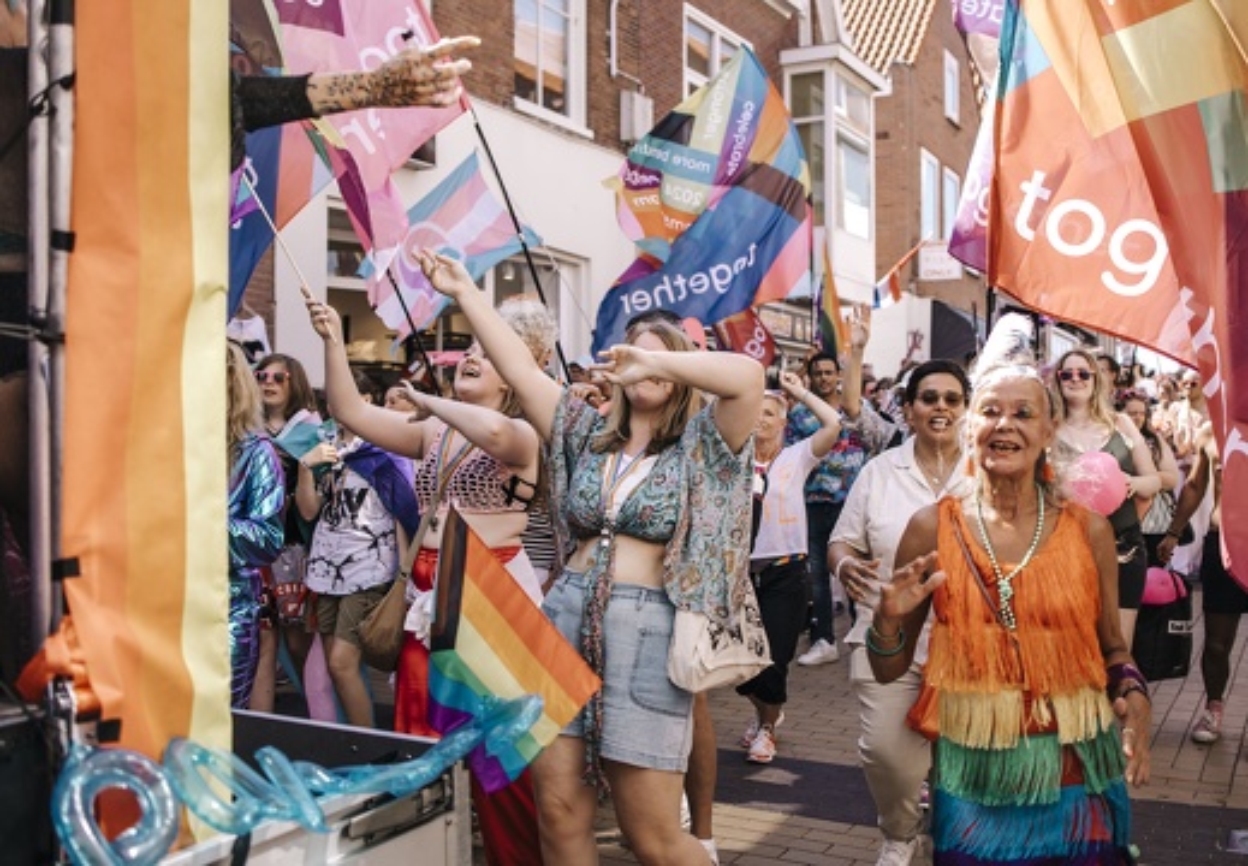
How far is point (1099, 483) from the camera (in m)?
4.46
